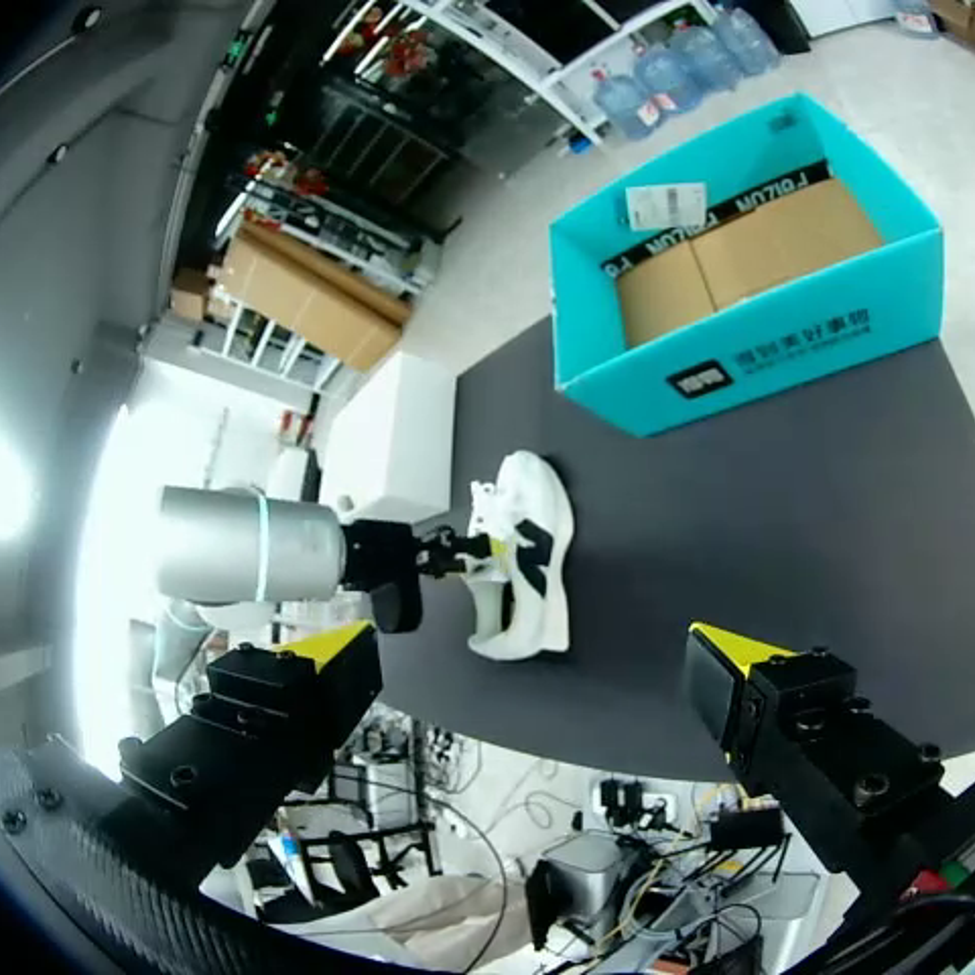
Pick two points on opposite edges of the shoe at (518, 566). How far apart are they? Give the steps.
Physical span ~ 27.6 cm
Opposite edges: (515, 659), (522, 452)
Span in pixels = sqrt((522 - 515)**2 + (659 - 452)**2) = 207 px
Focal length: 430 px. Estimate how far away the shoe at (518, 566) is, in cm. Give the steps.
Depth = focal length * physical span / span in pixels = 430 * 27.6 / 207 = 57.3 cm
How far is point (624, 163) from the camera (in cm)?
190.7
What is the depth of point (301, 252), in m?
2.749
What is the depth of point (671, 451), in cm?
49.3
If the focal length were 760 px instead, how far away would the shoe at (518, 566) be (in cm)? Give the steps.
Depth = focal length * physical span / span in pixels = 760 * 27.6 / 207 = 101.3 cm
